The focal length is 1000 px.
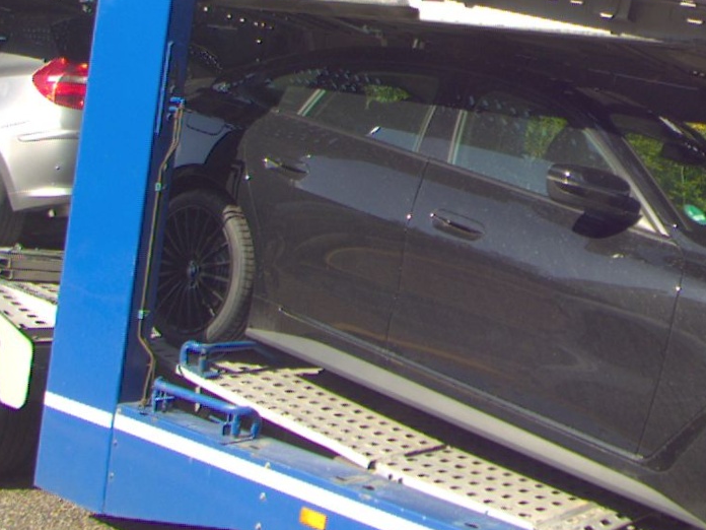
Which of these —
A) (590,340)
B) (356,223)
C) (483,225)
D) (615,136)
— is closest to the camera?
(590,340)

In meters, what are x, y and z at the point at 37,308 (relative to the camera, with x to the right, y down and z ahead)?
(-1.33, 0.17, 4.79)

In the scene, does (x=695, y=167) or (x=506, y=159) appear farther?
(x=506, y=159)

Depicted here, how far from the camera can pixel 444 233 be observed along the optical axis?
3477 millimetres

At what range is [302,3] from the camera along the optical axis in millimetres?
3837

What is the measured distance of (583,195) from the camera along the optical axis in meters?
3.28

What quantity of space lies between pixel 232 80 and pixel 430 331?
1183 mm

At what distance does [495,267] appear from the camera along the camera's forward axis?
3.38 metres

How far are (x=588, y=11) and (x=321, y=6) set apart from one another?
1.16 metres

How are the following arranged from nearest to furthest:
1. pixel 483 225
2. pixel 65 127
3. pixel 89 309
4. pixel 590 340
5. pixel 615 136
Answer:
pixel 590 340, pixel 615 136, pixel 483 225, pixel 89 309, pixel 65 127

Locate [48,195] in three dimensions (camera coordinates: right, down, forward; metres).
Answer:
(-1.44, -0.33, 5.32)

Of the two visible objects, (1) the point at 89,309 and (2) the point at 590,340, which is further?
(1) the point at 89,309

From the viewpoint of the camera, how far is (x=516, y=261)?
3237mm

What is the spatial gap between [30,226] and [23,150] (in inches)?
14.2

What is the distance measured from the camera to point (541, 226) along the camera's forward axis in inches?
128

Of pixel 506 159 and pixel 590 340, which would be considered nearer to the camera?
pixel 590 340

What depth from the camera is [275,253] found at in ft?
13.7

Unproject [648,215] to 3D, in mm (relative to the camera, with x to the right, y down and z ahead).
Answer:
(891, -139, 2931)

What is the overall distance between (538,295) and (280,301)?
1195 millimetres

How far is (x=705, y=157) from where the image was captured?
10.1ft

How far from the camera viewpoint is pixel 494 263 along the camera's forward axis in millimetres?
3339

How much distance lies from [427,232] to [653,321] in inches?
36.3

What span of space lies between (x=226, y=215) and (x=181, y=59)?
0.62 meters
